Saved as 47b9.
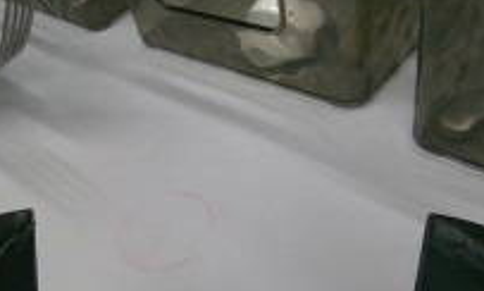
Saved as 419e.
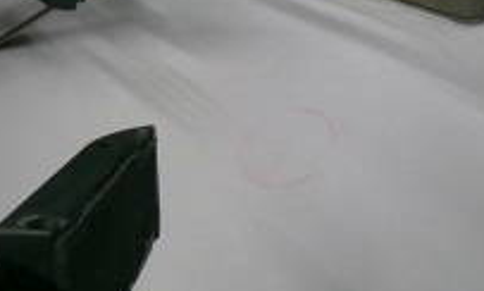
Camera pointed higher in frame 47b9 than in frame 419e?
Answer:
Yes.
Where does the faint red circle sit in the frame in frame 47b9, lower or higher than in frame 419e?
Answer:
Lower.
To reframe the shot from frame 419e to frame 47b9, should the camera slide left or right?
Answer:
Right.
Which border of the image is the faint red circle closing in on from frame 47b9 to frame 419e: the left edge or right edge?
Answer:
Right edge.
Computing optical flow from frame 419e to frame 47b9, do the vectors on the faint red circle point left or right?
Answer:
Left.
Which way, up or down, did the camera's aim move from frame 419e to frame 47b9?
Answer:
Up.
